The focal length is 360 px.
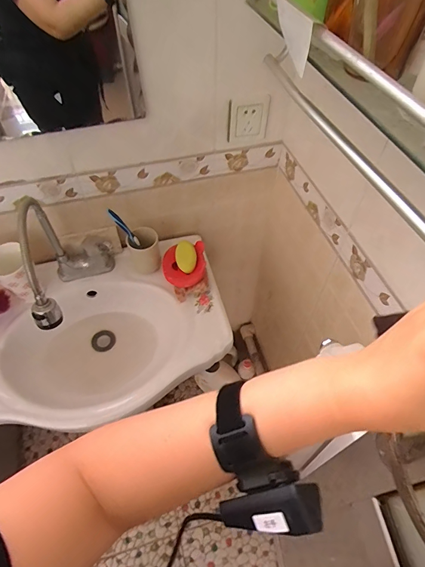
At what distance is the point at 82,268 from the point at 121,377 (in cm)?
27.4

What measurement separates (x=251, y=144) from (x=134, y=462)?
0.69m

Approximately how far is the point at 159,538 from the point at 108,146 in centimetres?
119.7

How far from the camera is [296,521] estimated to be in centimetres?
23.2

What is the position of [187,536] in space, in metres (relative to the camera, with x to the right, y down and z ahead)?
(-0.084, 0.833, 1.179)

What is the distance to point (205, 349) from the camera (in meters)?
0.79

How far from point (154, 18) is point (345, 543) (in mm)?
1399

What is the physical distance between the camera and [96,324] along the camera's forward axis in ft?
2.91

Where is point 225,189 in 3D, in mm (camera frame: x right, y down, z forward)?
(32, -233, 888)

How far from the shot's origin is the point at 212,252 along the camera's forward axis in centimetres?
110.0

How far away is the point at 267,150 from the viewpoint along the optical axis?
816mm

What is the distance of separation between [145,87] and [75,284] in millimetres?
469

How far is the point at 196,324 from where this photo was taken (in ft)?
2.70

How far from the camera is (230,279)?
1.21 m

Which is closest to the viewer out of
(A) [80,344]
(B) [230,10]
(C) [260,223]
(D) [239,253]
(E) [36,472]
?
(E) [36,472]

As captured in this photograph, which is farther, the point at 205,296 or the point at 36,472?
the point at 205,296

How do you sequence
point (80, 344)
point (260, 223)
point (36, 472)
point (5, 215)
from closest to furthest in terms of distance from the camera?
point (36, 472) < point (5, 215) < point (80, 344) < point (260, 223)

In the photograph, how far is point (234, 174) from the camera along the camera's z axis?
849 mm

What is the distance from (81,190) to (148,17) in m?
0.35

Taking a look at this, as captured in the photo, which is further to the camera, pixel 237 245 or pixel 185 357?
pixel 237 245

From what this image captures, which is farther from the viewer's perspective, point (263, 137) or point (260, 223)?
point (260, 223)

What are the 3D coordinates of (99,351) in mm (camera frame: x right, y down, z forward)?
(-277, 167, 875)

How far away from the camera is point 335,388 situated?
23.1cm
